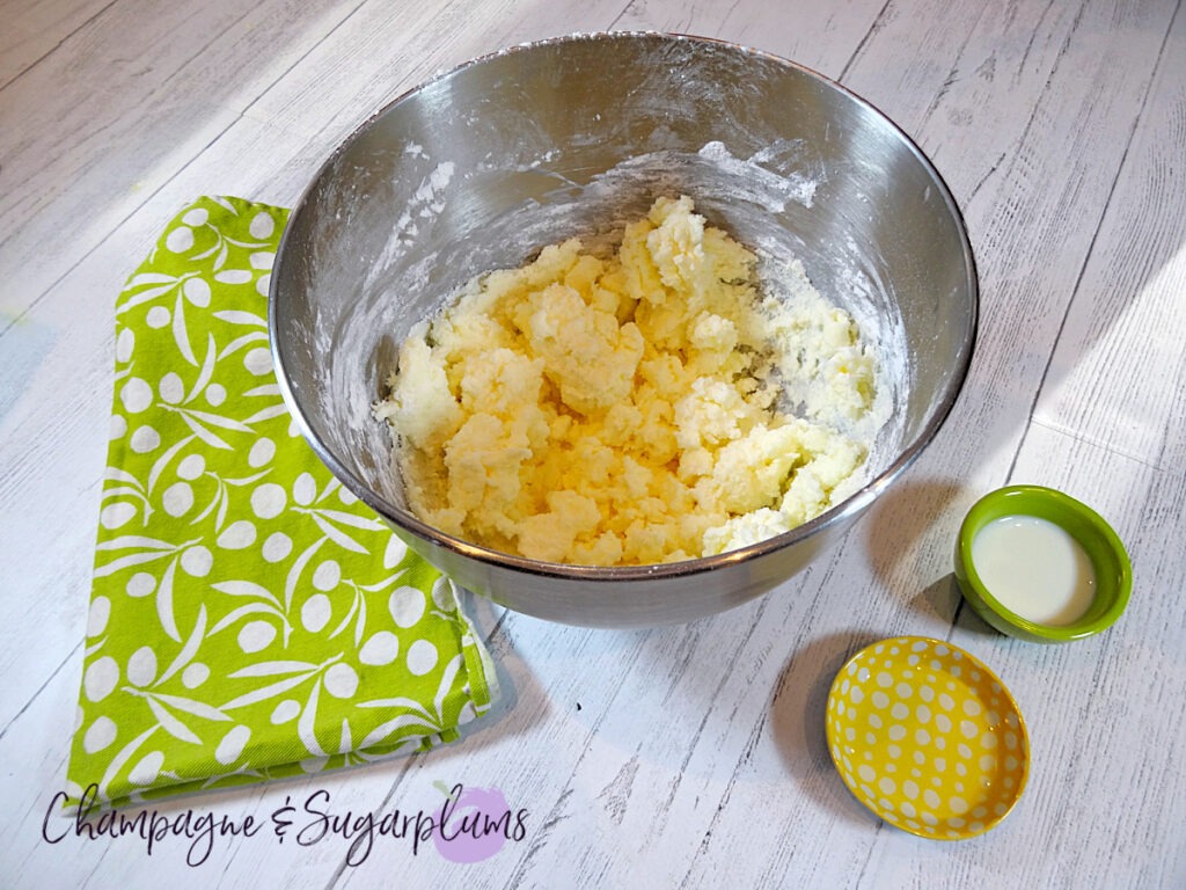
Input: The yellow crumbly dough near (628, 403) — real length? Give it in cm. Answer in JSON.
Output: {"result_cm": 17.1}
Input: What distance separates the green patterned tea towel near (242, 559) from the camera? Give it in cm. Answer in JSON.
Output: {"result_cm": 39.8}
Input: The yellow polka dot bowl near (927, 738) width? Give it in cm. Answer in JSON.
Output: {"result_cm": 7.0}
Input: Would the green pinch bowl near (1074, 526) make it through a 4cm-wide passage? Answer in JSON.
Output: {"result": false}
Input: Taking depth into account, what's the distance between the yellow crumbly dough near (628, 403) and the green patterned tea towel near (242, 559)? Give it in cm. Answer in JSON.
Output: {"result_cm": 14.5}
